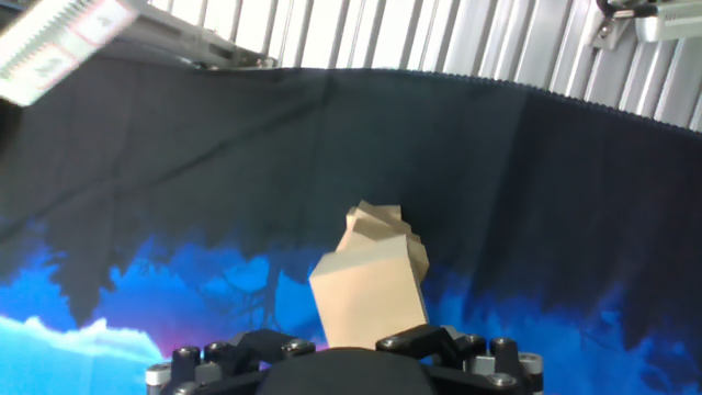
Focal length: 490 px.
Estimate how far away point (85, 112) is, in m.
0.60
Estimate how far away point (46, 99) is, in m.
0.61
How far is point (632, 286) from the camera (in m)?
0.57
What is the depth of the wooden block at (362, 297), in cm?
28.8
